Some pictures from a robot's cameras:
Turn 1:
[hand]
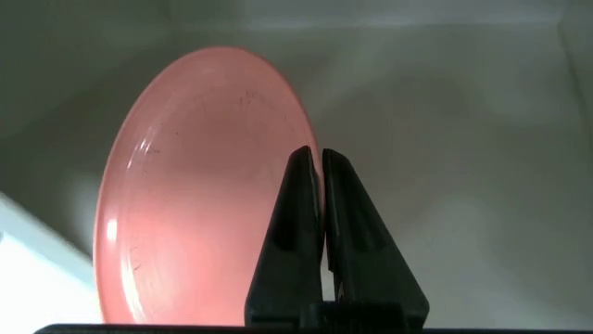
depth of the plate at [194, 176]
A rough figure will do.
The z-distance from the camera to the plate at [194, 176] is 18 centimetres.
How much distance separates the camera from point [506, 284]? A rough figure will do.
Seen from the camera, point [506, 284] lies at a depth of 20 centimetres.
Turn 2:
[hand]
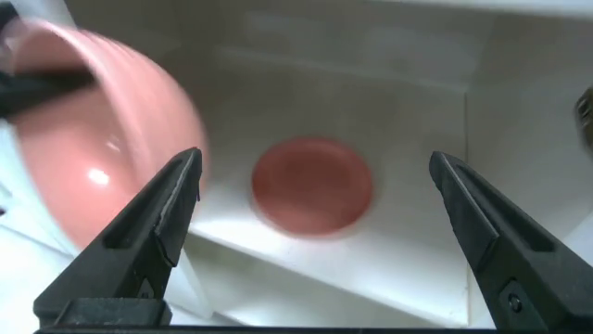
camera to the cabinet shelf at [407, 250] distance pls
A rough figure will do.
The distance between the lens and the cabinet shelf at [407, 250] is 37 centimetres.
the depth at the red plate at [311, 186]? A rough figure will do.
From the look of it, the red plate at [311, 186] is 42 centimetres from the camera.
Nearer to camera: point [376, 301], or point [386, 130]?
From the camera's viewpoint, the closer of point [376, 301] and point [386, 130] is point [376, 301].
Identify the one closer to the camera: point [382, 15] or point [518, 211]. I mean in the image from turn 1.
Point [382, 15] and point [518, 211] differ in depth, and the closer of them is point [518, 211].
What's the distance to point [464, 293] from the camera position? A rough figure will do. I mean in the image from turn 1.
Seen from the camera, point [464, 293] lies at a depth of 20 centimetres.
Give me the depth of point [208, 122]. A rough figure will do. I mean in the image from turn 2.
The scene depth at point [208, 122] is 58 centimetres.
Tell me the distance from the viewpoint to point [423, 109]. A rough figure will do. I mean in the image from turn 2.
The camera's distance to point [423, 109] comes out to 62 centimetres.
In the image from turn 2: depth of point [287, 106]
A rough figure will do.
Point [287, 106] has a depth from the camera of 63 centimetres.
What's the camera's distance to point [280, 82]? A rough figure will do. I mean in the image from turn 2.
The distance from the camera to point [280, 82] is 70 centimetres.
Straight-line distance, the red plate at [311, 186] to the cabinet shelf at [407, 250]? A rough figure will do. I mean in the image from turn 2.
In the real scene, the red plate at [311, 186] and the cabinet shelf at [407, 250] are separated by 15 centimetres, point to point.
